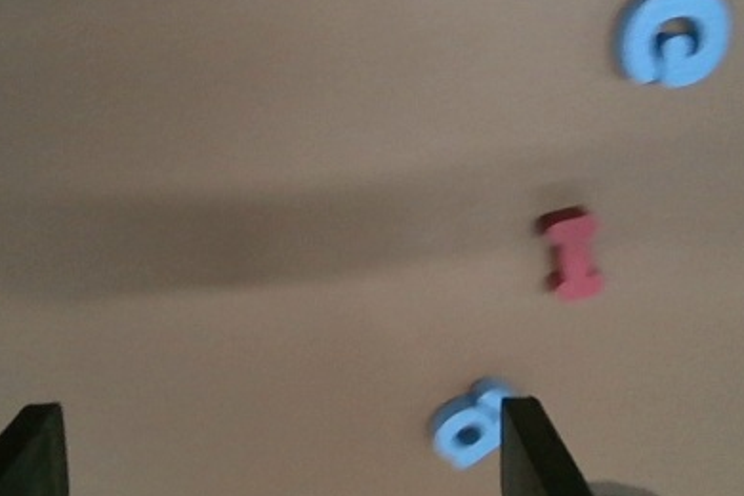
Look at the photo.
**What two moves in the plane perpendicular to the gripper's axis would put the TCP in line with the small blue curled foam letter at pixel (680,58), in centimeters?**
The gripper should go 12.0 cm to the right and 7.8 cm up.

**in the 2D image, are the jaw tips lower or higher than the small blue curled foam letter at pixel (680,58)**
In the 2D image, the jaw tips appear lower than the small blue curled foam letter at pixel (680,58).

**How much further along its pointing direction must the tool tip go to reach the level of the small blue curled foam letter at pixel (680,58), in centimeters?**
Around 7.5 cm to go.

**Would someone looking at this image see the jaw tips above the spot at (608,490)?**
Yes.

